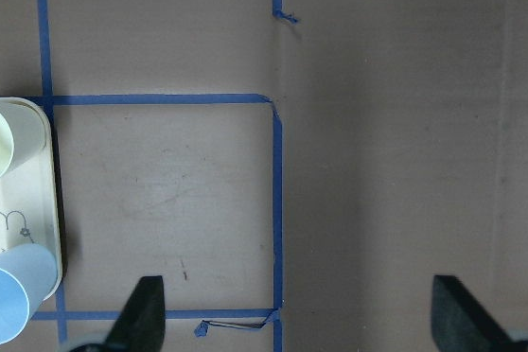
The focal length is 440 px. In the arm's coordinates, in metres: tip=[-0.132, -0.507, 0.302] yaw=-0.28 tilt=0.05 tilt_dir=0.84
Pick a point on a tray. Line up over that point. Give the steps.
Tray: at (12, 212)
Where the gripper would land: (275, 162)
Offset right in the picture ≈ -0.284 m
Offset up in the picture ≈ -0.048 m
Picture right, in the arm's axes = (cos(yaw), sin(yaw)) = (cos(-0.28), sin(-0.28)) = (0.961, -0.276)
Picture up, in the arm's axes = (-sin(yaw), cos(yaw)) = (0.276, 0.961)
Move = offset right × picture right + offset up × picture up = -0.284 × (0.961, -0.276) + (-0.048) × (0.276, 0.961) = (-0.286, 0.032) m
Goal = tip + move = (-0.132, -0.507) + (-0.286, 0.032) = (-0.418, -0.475) m
Length of the move = √((-0.286)² + 0.032²) = 0.288 m
Lined up already (within 0.02 m)? 0.288 ≥ 0.02, so no
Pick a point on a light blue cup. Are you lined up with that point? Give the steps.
Light blue cup: at (6, 288)
Where the gripper would land: (275, 162)
Offset right in the picture ≈ -0.288 m
Offset up in the picture ≈ -0.125 m
Picture right, in the arm's axes = (cos(yaw), sin(yaw)) = (cos(-0.28), sin(-0.28)) = (0.961, -0.276)
Picture up, in the arm's axes = (-sin(yaw), cos(yaw)) = (0.276, 0.961)
Move = offset right × picture right + offset up × picture up = -0.288 × (0.961, -0.276) + (-0.125) × (0.276, 0.961) = (-0.311, -0.041) m
Goal = tip + move = (-0.132, -0.507) + (-0.311, -0.041) = (-0.443, -0.548) m
Length of the move = √((-0.311)² + (-0.041)²) = 0.314 m
Lined up (within 0.02 m)? 0.314 ≥ 0.02, so no
